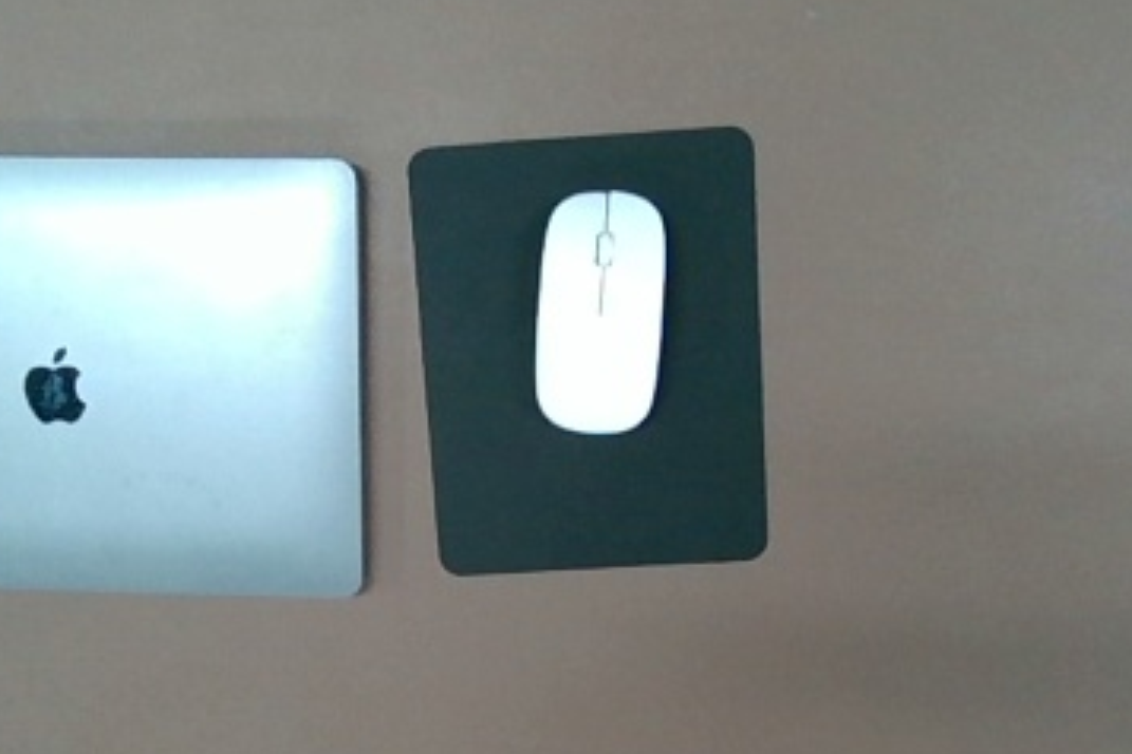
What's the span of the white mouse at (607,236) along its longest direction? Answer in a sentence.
The estimate for the length of the white mouse at (607,236) is 11.3 cm.
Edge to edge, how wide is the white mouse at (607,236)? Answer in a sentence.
The span of the white mouse at (607,236) from edge to edge is 5.7 cm.
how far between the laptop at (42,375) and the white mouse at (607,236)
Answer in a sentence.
The distance from the laptop at (42,375) to the white mouse at (607,236) is 28.4 cm.
